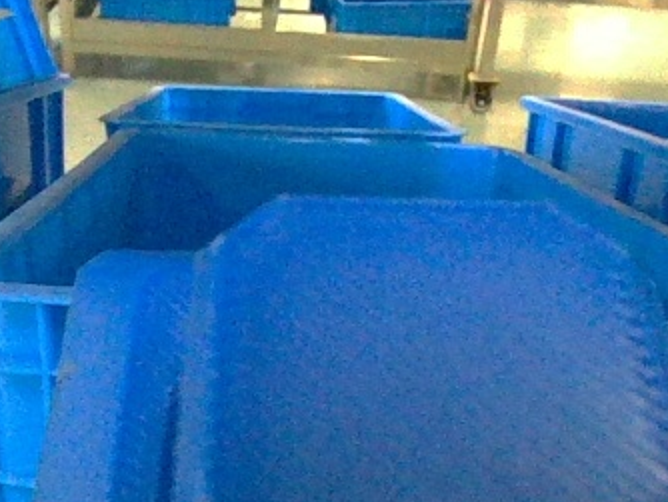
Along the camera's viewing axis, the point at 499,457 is 6.8 cm out.
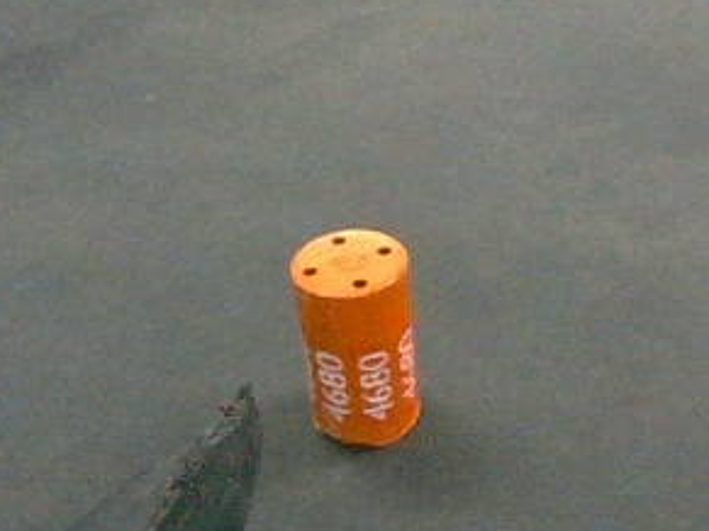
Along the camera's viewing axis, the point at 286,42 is 82.0 cm out.
